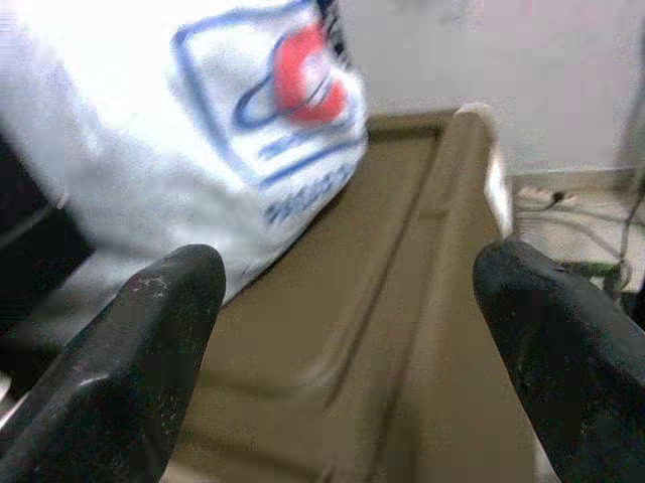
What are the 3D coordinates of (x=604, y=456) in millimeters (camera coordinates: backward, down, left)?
(-61, 32, -41)

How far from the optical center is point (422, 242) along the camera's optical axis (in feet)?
0.917

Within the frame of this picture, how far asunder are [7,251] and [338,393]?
0.512 feet

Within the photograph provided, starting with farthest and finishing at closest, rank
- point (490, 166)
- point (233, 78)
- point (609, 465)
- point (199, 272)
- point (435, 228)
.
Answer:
point (490, 166) > point (435, 228) > point (233, 78) > point (199, 272) > point (609, 465)

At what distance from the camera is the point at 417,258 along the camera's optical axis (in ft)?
0.879

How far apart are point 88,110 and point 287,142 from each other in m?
0.116

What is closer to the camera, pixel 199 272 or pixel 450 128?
pixel 199 272

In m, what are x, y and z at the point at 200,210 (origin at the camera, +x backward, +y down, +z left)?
(-0.223, -0.017, 0.068)

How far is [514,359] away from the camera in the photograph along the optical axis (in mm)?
84

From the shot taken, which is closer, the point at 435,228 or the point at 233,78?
the point at 233,78

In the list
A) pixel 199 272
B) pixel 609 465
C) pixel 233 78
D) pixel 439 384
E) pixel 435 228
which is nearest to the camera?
pixel 609 465

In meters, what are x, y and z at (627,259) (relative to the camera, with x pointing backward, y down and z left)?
(-1.169, 0.046, -0.862)

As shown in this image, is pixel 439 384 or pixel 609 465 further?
pixel 439 384

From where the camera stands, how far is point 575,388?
6.5cm

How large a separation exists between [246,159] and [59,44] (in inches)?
4.12

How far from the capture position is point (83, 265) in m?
0.210

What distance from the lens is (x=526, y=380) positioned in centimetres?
8.0

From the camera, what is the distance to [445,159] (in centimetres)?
36.7

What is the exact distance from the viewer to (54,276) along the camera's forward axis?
184mm

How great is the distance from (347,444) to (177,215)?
140mm

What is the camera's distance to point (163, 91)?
0.212m

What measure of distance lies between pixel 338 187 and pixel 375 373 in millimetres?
156

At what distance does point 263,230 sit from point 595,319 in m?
0.207
